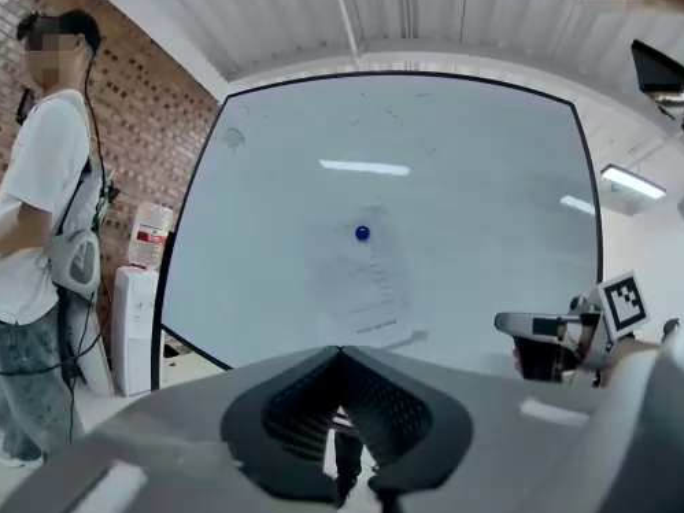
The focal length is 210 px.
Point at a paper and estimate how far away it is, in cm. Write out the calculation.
Location: (358, 276)
Endpoints: (313, 292), (403, 270)
Span in pixels = √((403 − 313)² + (292 − 270)²) = 93 px
True span ≈ 18.7 cm
Distance = focal length × true span / span in pixels = 210 × 18.7 / 93 = 42.2 cm
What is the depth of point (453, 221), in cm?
37.0
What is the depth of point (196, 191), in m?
0.56
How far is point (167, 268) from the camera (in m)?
0.55
